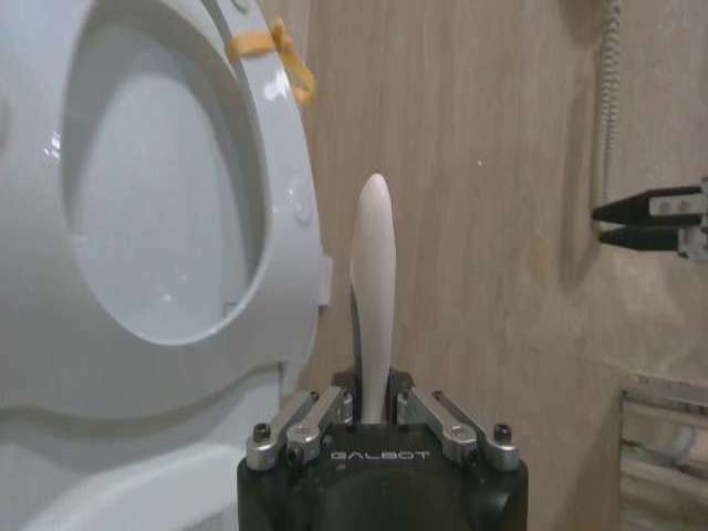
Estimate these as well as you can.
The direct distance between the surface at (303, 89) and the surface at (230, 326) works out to 305 millimeters.
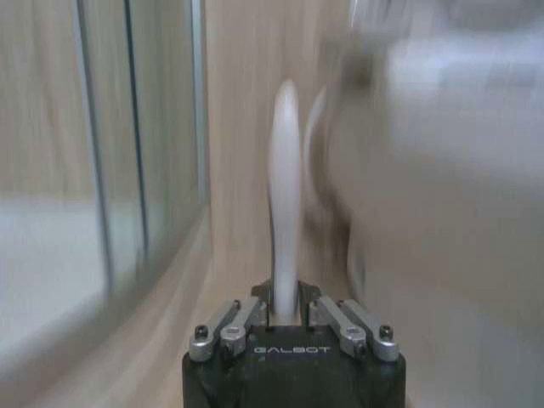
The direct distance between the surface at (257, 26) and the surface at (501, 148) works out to 688 millimeters.
